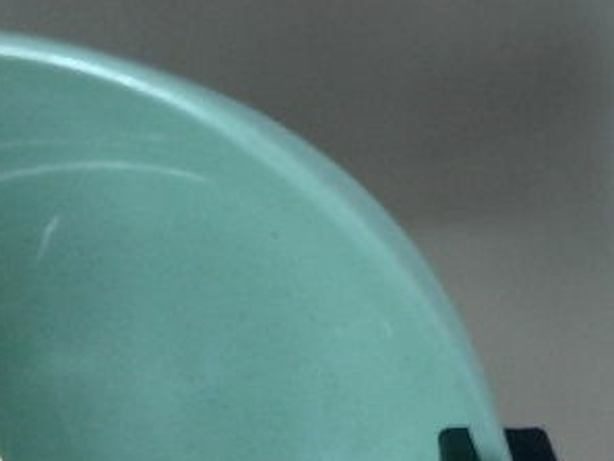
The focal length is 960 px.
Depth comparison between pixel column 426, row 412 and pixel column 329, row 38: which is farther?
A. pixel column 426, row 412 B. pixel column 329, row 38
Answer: B
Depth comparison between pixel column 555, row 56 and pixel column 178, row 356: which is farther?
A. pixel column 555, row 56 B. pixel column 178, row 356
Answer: A
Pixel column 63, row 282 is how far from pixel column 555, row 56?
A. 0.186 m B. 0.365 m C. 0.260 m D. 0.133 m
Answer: A
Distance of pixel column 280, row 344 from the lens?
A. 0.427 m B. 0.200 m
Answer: B
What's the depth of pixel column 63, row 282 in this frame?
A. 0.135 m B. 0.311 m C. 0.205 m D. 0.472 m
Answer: C
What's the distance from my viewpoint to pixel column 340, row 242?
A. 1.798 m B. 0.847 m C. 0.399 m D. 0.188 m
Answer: D
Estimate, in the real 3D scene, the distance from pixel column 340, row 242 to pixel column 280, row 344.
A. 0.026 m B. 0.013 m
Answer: A
